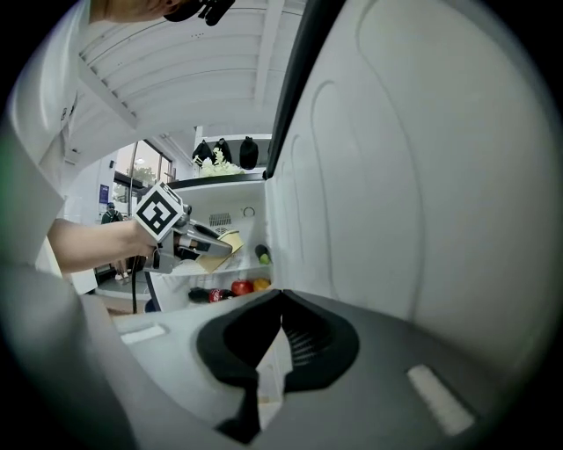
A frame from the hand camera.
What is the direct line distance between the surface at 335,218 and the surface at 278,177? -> I get 172 millimeters.
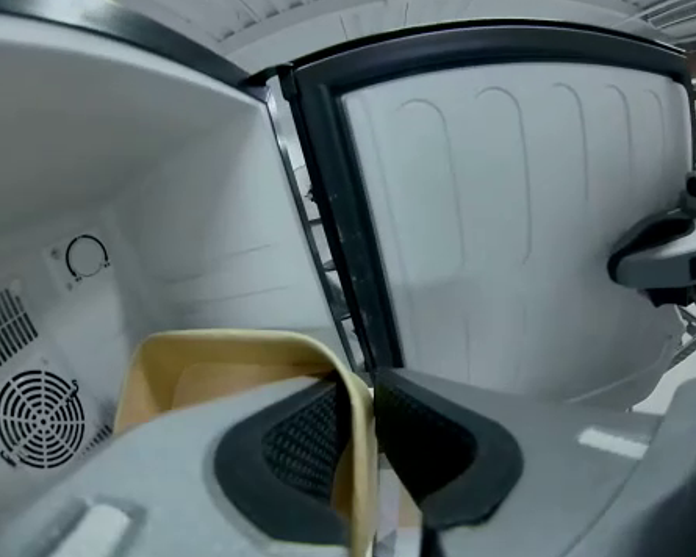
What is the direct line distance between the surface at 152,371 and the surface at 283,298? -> I get 121 millimeters.
